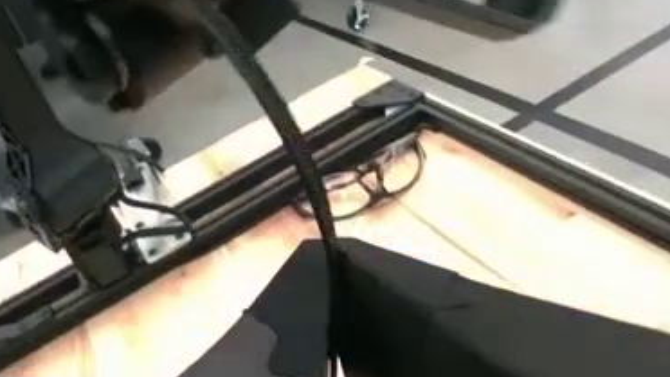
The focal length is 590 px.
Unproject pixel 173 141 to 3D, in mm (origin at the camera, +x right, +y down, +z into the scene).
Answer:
(-729, -211, 2557)

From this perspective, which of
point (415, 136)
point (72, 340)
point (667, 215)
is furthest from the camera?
point (415, 136)

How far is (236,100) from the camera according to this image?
8.943 feet

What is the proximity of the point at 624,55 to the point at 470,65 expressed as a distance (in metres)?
0.539

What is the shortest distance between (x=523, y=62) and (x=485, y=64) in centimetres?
14.3

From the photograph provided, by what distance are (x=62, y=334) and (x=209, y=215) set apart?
7.14 inches

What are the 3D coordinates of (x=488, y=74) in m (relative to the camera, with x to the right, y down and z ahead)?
(0.593, -0.446, 2.339)

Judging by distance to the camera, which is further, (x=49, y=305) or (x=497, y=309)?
(x=49, y=305)

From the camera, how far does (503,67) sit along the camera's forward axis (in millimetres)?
2361

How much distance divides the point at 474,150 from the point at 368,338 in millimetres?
530

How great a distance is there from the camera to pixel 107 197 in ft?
1.658

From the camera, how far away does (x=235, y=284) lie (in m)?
0.529

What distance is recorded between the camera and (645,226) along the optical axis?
457 millimetres

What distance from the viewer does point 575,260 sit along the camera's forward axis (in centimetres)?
45.9

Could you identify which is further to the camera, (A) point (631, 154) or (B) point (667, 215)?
(A) point (631, 154)

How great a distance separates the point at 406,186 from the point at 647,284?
21.6 centimetres

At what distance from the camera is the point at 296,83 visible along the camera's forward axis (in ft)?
8.879

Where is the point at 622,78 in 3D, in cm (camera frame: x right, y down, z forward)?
(98.2, -38.2, 210.7)

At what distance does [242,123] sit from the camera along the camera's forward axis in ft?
8.310

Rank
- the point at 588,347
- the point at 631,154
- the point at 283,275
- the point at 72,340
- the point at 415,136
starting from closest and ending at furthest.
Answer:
the point at 588,347
the point at 283,275
the point at 72,340
the point at 415,136
the point at 631,154

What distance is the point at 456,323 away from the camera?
0.213ft

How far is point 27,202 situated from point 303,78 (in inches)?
91.58

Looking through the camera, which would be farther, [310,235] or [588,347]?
[310,235]
